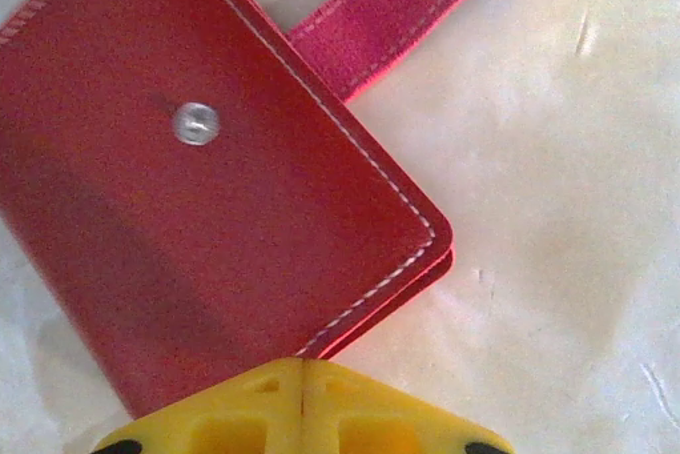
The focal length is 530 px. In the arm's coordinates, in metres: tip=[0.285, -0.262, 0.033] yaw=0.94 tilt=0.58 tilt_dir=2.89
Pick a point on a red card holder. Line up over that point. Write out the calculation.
Red card holder: pixel (198, 262)
Where the gripper would land: (326, 362)
Offset right in the picture ≈ -0.024 m
Offset up in the picture ≈ 0.022 m
Picture right, in the arm's axes = (cos(yaw), sin(yaw)) = (cos(0.94), sin(0.94)) = (0.590, 0.808)
Picture up, in the arm's axes = (-sin(yaw), cos(yaw)) = (-0.808, 0.590)
Move = offset right × picture right + offset up × picture up = -0.024 × (0.590, 0.808) + 0.022 × (-0.808, 0.590) = (-0.032, -0.006) m
Goal = tip + move = (0.285, -0.262) + (-0.032, -0.006) = (0.253, -0.268) m
Distance to move = √((-0.032)² + (-0.006)²) = 0.033 m
Lined up before the move (within 0.02 m)? 0.033 ≥ 0.02, so no
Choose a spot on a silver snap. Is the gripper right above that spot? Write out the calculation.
Silver snap: pixel (196, 120)
Where the gripper would land: (326, 362)
Offset right in the picture ≈ -0.024 m
Offset up in the picture ≈ 0.052 m
Picture right, in the arm's axes = (cos(yaw), sin(yaw)) = (cos(0.94), sin(0.94)) = (0.590, 0.808)
Picture up, in the arm's axes = (-sin(yaw), cos(yaw)) = (-0.808, 0.590)
Move = offset right × picture right + offset up × picture up = -0.024 × (0.590, 0.808) + 0.052 × (-0.808, 0.590) = (-0.056, 0.011) m
Goal = tip + move = (0.285, -0.262) + (-0.056, 0.011) = (0.229, -0.251) m
Distance to move = √((-0.056)² + 0.011²) = 0.057 m
Lined up (within 0.02 m)? 0.057 ≥ 0.02, so no
